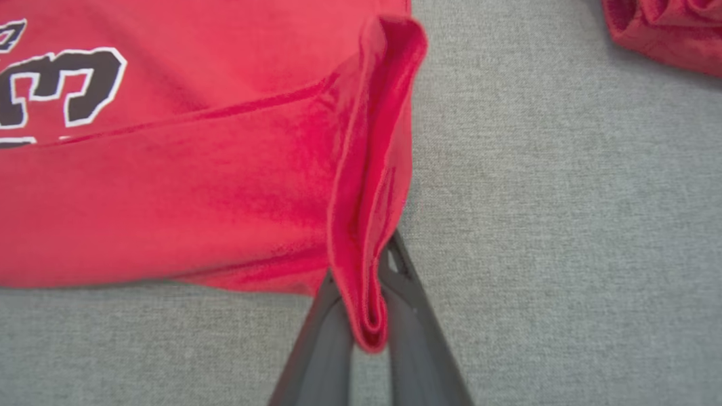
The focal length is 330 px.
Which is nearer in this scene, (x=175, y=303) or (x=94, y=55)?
(x=175, y=303)

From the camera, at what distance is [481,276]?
0.137 metres

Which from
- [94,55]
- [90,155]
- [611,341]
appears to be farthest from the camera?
[94,55]

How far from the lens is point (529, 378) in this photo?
126 millimetres

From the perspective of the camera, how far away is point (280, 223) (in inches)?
5.55

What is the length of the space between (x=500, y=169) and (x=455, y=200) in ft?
0.083

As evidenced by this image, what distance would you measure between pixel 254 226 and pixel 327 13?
0.118m

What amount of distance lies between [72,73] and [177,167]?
0.088 meters

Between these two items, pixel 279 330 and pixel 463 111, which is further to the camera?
pixel 463 111

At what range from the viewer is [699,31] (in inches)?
5.61

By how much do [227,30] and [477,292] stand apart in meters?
0.178

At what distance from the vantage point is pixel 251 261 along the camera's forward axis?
139mm

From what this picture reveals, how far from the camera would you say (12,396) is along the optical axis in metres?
0.131

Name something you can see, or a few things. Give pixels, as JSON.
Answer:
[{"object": "garment", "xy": [365, 231]}]

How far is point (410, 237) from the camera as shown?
0.465 ft

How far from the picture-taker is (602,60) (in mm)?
168

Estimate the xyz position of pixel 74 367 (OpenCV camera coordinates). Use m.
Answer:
(-0.120, 0.069, 0.133)

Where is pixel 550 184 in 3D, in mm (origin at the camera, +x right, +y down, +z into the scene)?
(84, -8, 147)
